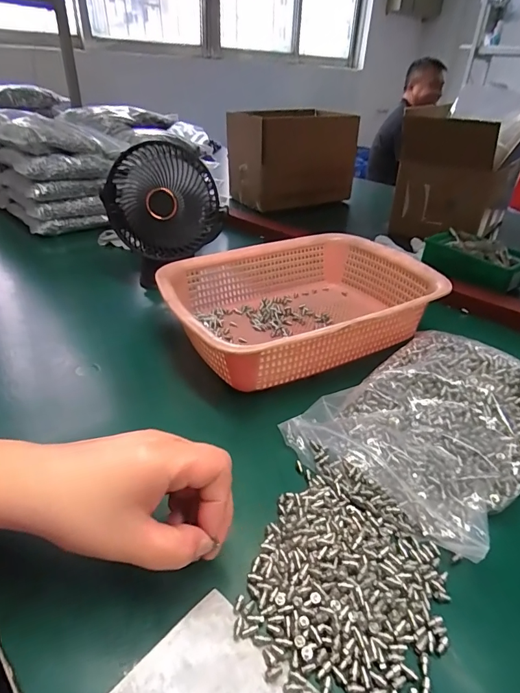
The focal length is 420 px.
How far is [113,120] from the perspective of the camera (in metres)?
0.892

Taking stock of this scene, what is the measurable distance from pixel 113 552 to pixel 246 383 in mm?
218

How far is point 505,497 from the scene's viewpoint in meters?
0.306

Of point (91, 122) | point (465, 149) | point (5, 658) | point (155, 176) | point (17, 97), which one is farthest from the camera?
point (17, 97)

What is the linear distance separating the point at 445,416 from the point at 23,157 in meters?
0.809

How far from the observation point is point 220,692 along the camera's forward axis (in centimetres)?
21.2

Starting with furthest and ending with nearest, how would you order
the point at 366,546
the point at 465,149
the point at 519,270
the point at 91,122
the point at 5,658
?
the point at 91,122
the point at 465,149
the point at 519,270
the point at 366,546
the point at 5,658

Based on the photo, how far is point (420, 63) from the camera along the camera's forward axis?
2.288m

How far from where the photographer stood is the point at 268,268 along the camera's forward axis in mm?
577

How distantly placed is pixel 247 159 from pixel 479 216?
0.561 meters

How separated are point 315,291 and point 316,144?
53.3cm

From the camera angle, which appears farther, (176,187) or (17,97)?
(17,97)

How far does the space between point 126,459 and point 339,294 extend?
44.2 centimetres

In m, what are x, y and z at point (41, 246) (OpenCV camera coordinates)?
(-0.410, -0.187, 0.793)

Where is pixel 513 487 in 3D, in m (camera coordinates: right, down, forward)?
(0.189, 0.105, 0.314)

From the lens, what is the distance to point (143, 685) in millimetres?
214

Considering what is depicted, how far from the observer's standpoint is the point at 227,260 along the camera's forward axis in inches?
21.33

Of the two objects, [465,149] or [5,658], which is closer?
[5,658]

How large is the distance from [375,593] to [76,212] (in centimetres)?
79.0

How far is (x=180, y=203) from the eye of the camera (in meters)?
0.589

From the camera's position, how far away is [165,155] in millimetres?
562

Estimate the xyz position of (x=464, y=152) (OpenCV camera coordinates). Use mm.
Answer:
(353, -336, 733)

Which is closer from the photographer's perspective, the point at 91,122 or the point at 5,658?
the point at 5,658
